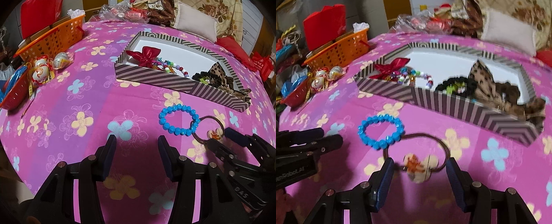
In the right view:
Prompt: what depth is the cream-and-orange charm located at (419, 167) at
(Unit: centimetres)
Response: The estimated depth of the cream-and-orange charm located at (419, 167) from the camera is 11.6 centimetres.

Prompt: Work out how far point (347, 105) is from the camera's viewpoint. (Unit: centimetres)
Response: From where the picture was taken, point (347, 105) is about 22.7 centimetres away.

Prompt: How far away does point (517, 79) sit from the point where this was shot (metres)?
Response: From the viewpoint of this photo, point (517, 79) is 0.218 metres away.

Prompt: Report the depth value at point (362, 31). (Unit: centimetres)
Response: Measured from the camera, point (362, 31) is 42.0 centimetres away.

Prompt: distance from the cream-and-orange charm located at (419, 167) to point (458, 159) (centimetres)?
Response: A string stretched from the cream-and-orange charm located at (419, 167) to point (458, 159) would measure 4.3 centimetres.

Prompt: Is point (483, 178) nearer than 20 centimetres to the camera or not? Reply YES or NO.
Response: YES

